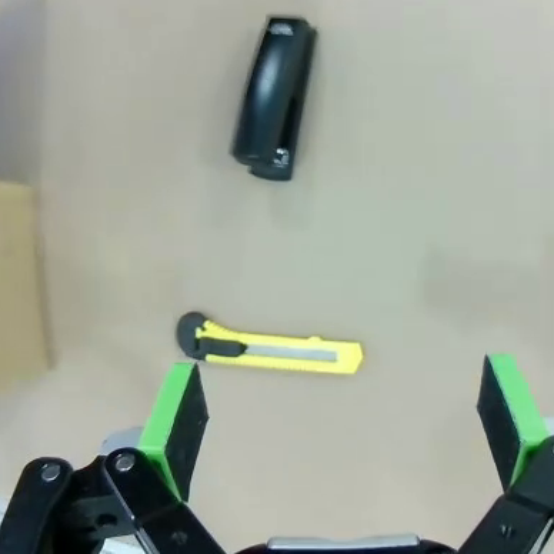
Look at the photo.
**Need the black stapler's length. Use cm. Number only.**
11.8

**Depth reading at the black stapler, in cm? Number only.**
33.8

